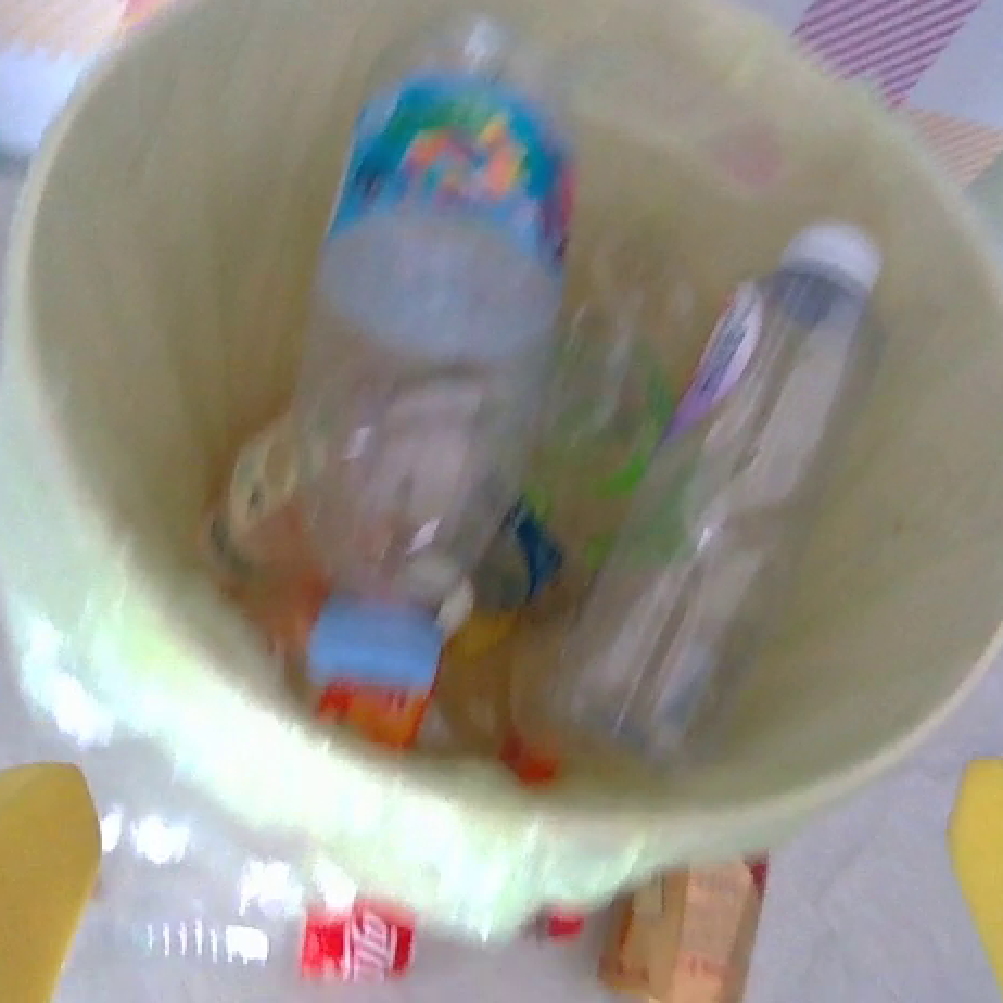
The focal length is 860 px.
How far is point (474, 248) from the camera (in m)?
0.229
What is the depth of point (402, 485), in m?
0.226
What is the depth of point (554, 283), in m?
0.243
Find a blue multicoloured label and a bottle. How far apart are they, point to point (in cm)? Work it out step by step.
Blue multicoloured label: at (443, 140), depth ≈ 23.0 cm
Bottle: at (684, 600), depth ≈ 24.7 cm
Difference in the image plane ≈ 14.4 cm
Depth difference = 24.7 - 23.0 = 1.7 cm
Total distance = √(difference in the image plane² + depth difference²) = √(14.4² + 1.7²) = 14.5 cm
